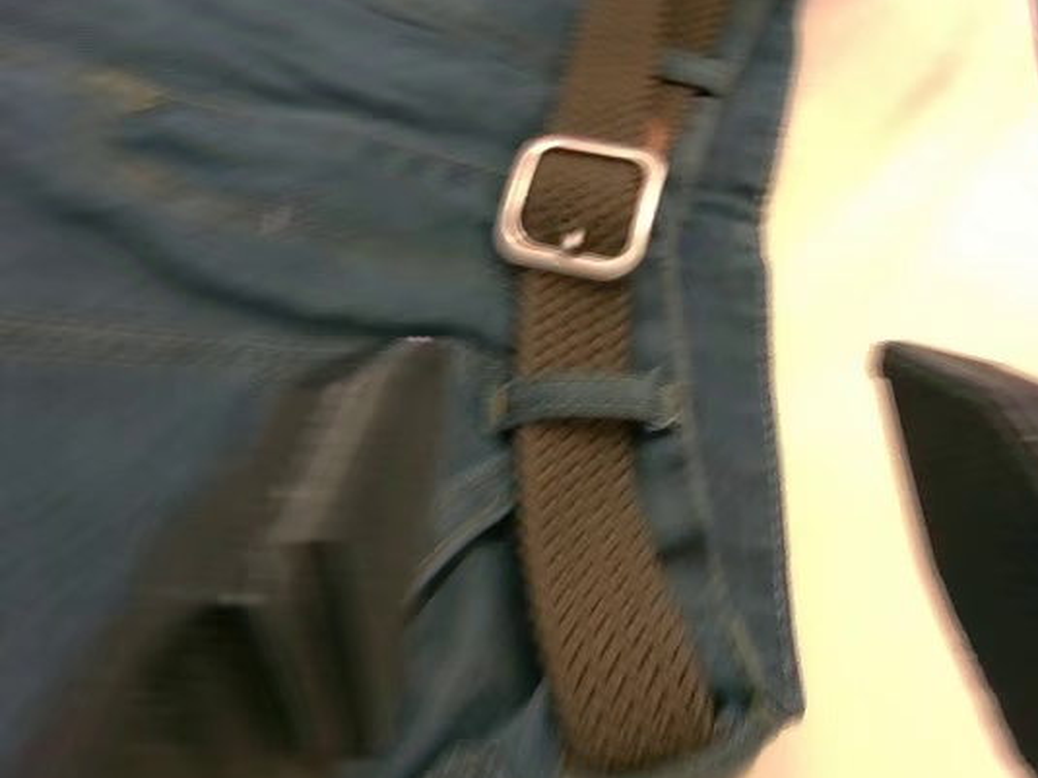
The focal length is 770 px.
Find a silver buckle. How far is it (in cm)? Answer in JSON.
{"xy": [528, 253], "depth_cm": 20.2}
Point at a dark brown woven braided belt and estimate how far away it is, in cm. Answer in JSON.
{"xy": [579, 321], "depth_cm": 20.0}
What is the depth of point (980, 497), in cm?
7.4
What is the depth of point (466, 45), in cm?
25.8
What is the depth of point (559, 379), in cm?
19.0
